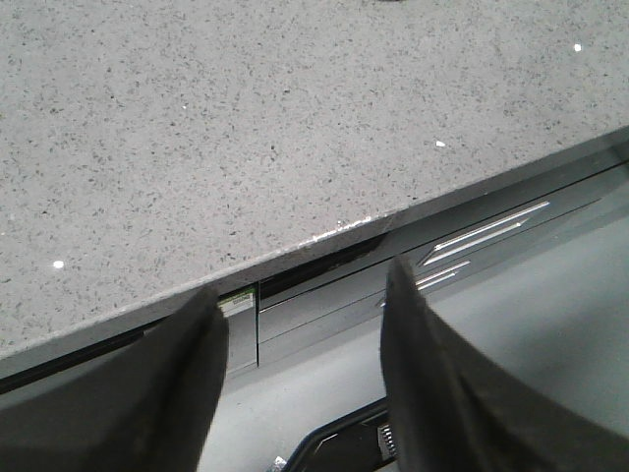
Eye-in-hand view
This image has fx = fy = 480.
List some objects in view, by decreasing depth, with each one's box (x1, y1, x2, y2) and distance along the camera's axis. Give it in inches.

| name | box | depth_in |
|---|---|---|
| black plastic object | [380, 258, 629, 472] | 3.1 |
| black plastic object | [0, 289, 228, 472] | 3.0 |

